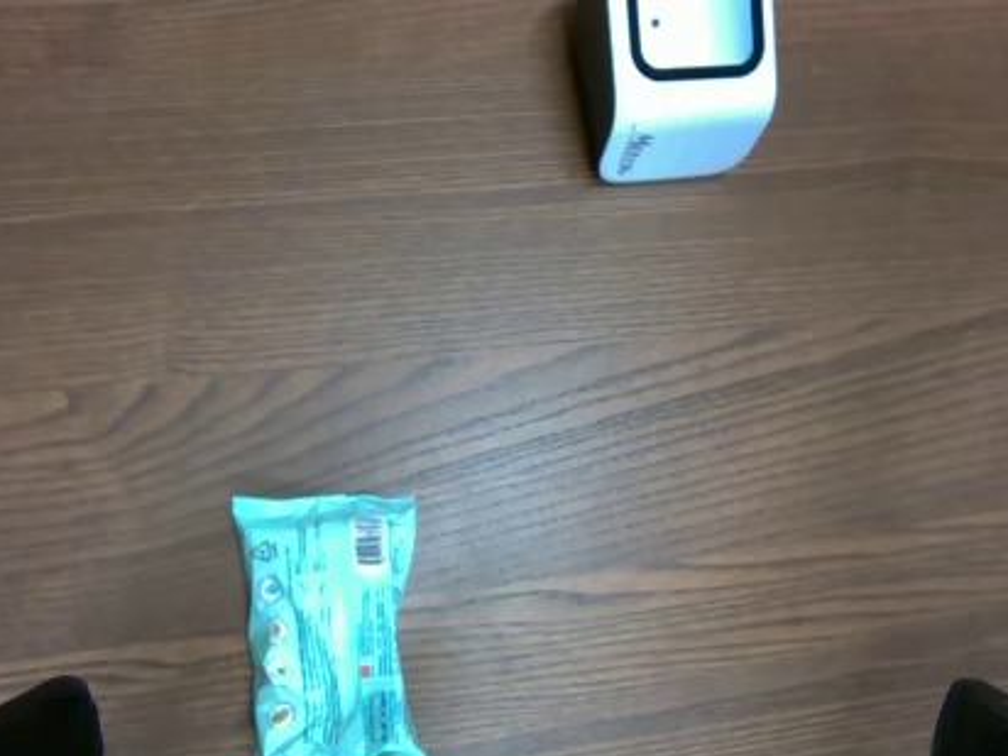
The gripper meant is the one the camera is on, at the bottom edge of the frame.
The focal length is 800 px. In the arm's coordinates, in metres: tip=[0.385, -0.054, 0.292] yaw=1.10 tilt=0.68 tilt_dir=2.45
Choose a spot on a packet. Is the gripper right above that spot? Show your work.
Packet: pixel (329, 546)
Where the gripper would land: (389, 639)
Offset right in the image ≈ -0.029 m
Offset up in the image ≈ 0.041 m
Image right, in the arm's axes = (cos(yaw), sin(yaw)) = (cos(1.10), sin(1.10)) = (0.454, 0.891)
Image up, in the arm's axes = (-sin(yaw), cos(yaw)) = (-0.891, 0.454)
Move = offset right · image right + offset up · image up = -0.029 · (0.454, 0.891) + 0.041 · (-0.891, 0.454) = (-0.050, -0.007) m
New position = tip + move = (0.385, -0.054) + (-0.050, -0.007) = (0.335, -0.061) m
Distance to move = √((-0.050)² + (-0.007)²) = 0.050 m
Lined up (within 0.02 m)? 0.050 ≥ 0.02, so no
